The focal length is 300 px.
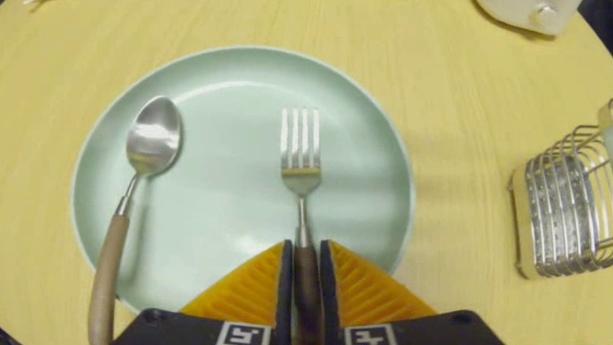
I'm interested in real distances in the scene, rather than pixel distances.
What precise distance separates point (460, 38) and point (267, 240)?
26.6 centimetres

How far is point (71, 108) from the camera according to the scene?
198mm

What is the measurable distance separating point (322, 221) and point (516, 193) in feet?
0.435

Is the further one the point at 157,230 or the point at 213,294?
the point at 157,230

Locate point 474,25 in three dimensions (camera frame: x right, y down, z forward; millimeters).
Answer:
(181, -169, 249)

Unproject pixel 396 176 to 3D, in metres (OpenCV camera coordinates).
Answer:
(0.049, 0.004, 0.164)

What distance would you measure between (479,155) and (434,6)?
0.204 metres

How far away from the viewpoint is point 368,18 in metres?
0.248

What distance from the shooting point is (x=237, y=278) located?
11.9 centimetres

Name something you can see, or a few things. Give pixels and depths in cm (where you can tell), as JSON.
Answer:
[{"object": "pale green plate", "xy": [353, 89], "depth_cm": 17.7}, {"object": "round wooden table", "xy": [456, 51], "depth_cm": 23.3}, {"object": "fork", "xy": [300, 156], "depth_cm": 18.1}, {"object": "spoon", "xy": [145, 164], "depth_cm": 17.1}, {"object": "wire cutlery holder", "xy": [598, 192]}]

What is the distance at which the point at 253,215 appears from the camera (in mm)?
171

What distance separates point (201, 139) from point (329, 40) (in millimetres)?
145

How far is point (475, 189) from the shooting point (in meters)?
0.183

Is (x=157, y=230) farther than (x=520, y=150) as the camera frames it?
No

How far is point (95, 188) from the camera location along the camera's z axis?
15.8 centimetres

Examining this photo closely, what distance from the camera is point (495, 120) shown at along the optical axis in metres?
0.204

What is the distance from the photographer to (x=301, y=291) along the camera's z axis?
133 mm

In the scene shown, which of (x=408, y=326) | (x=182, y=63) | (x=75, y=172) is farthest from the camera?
(x=182, y=63)
